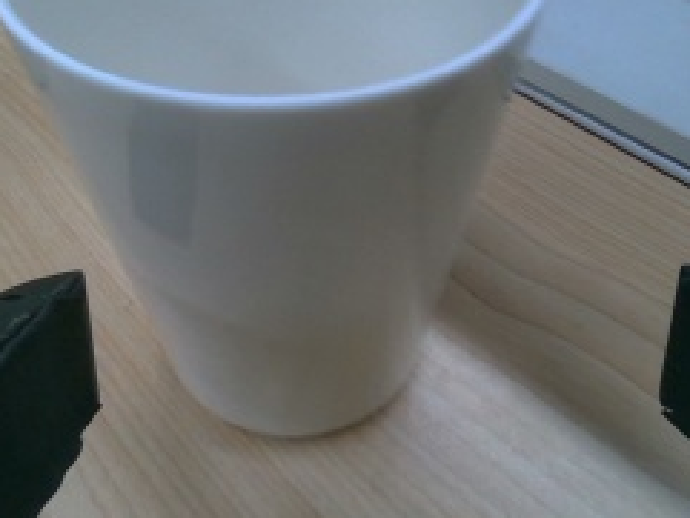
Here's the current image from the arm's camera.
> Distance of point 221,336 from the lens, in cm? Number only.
10.9
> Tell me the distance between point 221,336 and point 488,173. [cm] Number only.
11.9
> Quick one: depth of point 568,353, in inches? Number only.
6.4
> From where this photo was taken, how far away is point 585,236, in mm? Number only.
185
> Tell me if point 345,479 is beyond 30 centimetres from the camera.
No
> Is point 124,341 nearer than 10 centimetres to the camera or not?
No
